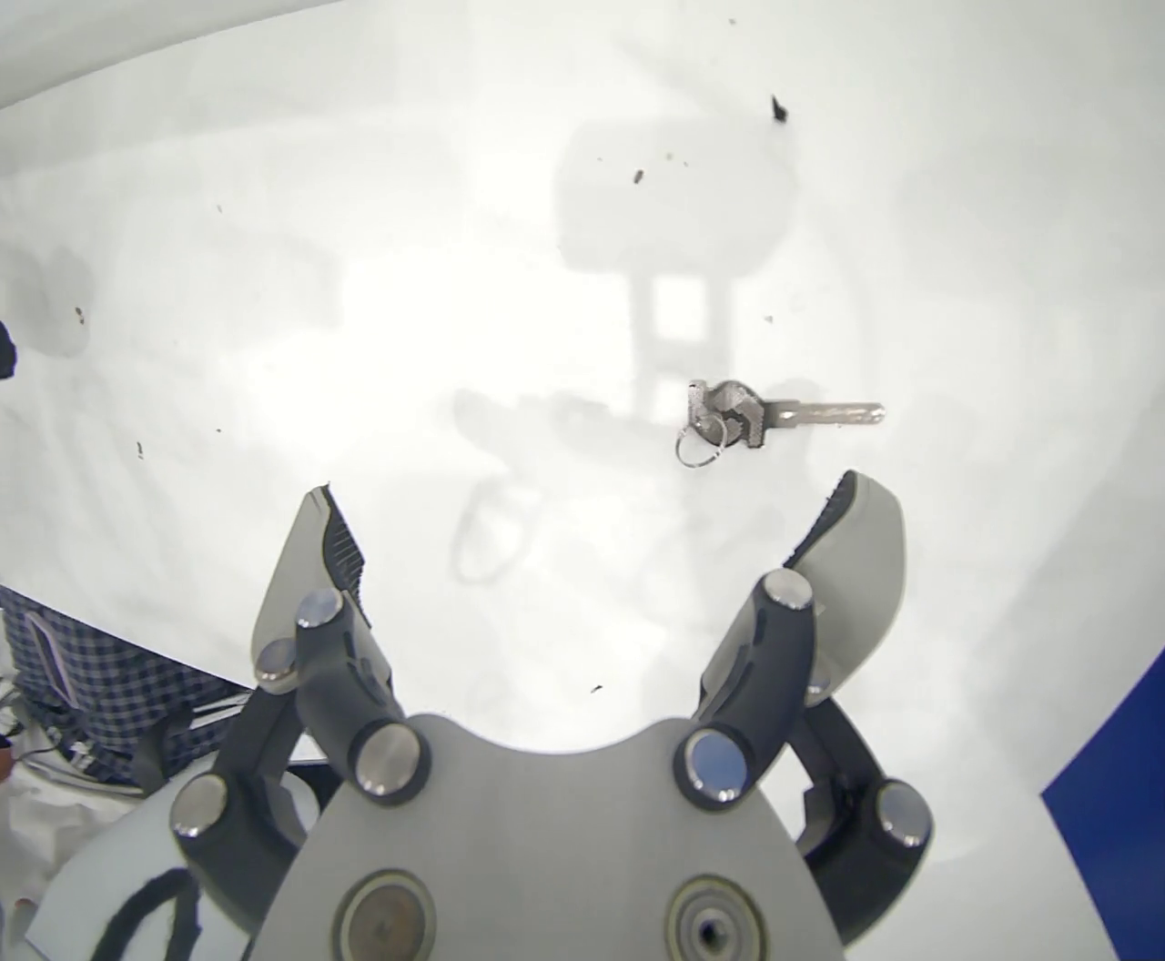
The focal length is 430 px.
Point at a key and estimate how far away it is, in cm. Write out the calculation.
Pixel: (725, 411)
Edge pixels: (689, 413), (882, 417)
Size in pixels = √((882 − 689)² + (417 − 413)²) = 193 px
Actual size ≈ 7.1 cm
Distance = focal length × actual size / size in pixels = 430 × 7.1 / 193 = 15.8 cm
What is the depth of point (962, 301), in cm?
13.1
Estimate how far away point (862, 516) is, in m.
0.087
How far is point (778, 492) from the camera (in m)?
0.175
